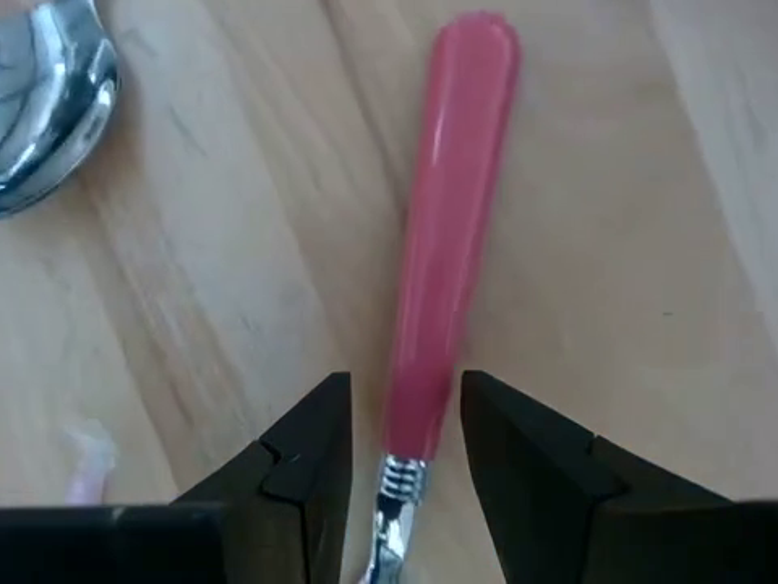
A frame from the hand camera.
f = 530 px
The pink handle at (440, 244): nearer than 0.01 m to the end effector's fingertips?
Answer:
No
